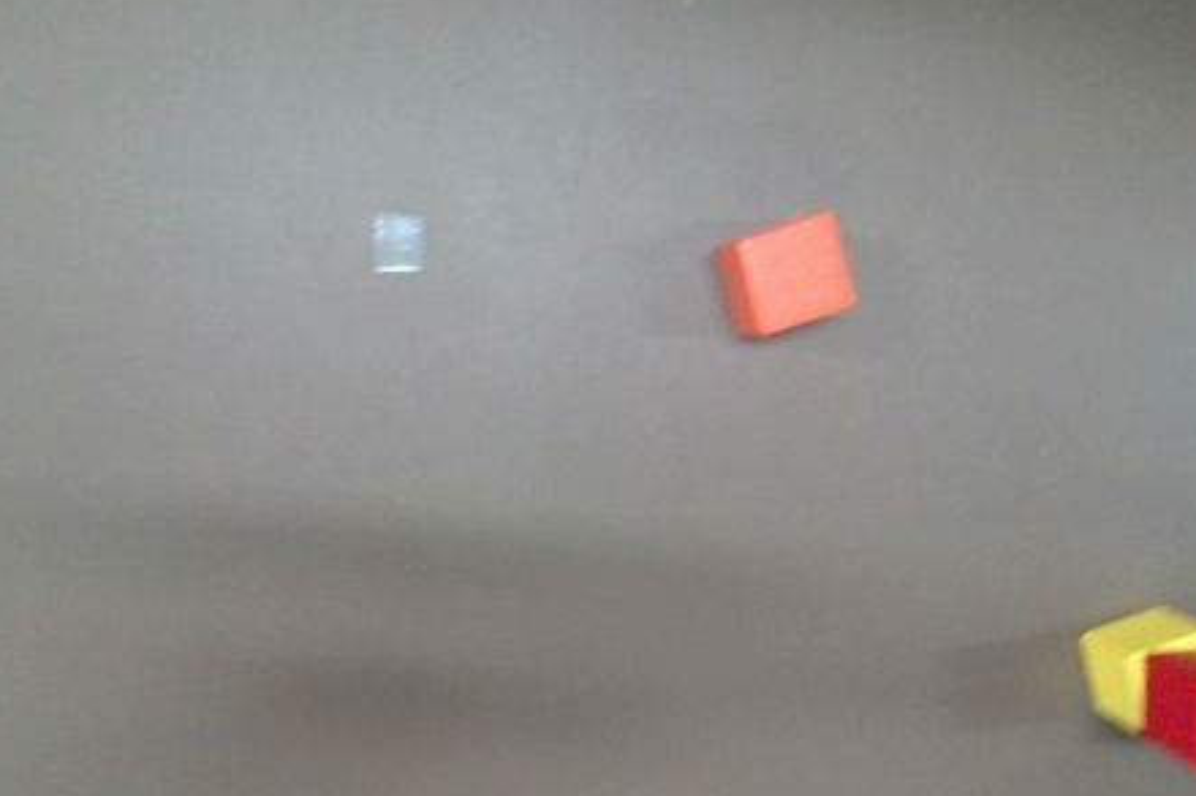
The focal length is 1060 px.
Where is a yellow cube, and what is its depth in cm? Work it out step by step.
Location: (1118, 647)
Edges: (1093, 704), (1175, 610)
Size in the image = sqrt((1175 - 1093)**2 + (704 - 610)**2) = 125 px
True size ~ 7.0 cm
Distance from the camera = focal length * true size / size in the image = 1060 * 7.0 / 125 = 59.4 cm
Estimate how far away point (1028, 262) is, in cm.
57.0
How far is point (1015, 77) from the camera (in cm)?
55.3
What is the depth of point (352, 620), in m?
0.592
